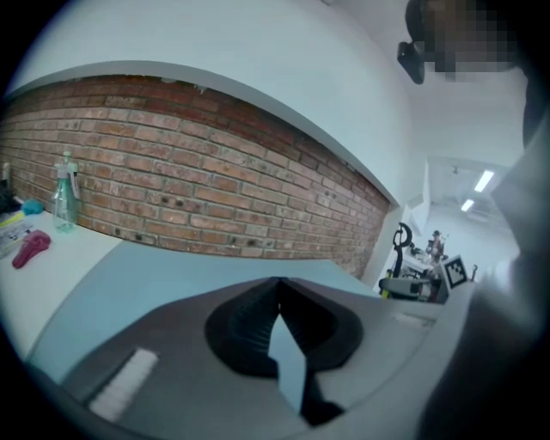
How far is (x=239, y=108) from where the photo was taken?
42.3 cm

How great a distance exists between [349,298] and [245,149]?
559 mm

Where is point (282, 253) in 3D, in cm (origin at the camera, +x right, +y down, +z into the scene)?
(3.2, 19.8, 70.6)

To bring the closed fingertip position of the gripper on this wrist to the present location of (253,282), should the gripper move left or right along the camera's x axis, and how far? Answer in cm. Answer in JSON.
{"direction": "left", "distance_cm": 2.6}

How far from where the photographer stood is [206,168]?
443 mm

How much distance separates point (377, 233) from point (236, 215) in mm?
1521

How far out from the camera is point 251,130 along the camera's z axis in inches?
18.54

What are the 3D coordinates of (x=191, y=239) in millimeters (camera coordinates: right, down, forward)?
(-354, 87, 480)

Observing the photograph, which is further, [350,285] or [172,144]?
[350,285]

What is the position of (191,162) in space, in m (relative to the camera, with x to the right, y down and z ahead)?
(-0.317, -0.207, 0.412)

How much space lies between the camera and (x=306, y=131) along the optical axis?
51.9 centimetres

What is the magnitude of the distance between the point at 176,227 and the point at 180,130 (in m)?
0.374

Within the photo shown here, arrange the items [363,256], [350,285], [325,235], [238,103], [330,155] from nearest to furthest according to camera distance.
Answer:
[238,103]
[350,285]
[330,155]
[325,235]
[363,256]

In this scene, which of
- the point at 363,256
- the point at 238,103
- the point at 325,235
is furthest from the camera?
the point at 363,256

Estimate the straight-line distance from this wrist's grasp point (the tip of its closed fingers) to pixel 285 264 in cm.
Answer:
59.9

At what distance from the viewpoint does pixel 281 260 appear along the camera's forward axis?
70.1 cm

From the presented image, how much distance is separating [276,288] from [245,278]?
427 mm

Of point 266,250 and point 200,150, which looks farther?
point 266,250

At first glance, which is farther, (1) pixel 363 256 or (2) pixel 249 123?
(1) pixel 363 256

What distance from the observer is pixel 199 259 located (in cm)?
47.6

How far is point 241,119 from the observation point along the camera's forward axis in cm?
44.2

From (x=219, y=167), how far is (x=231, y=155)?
68mm

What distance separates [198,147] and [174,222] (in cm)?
30.3

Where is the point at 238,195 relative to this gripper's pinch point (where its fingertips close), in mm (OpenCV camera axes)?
(-166, -149, 415)

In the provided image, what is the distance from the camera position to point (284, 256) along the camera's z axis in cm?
72.0

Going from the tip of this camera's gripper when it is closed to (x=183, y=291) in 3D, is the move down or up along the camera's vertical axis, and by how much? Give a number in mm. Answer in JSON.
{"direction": "down", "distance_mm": 161}

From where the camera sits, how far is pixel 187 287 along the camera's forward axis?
0.323m
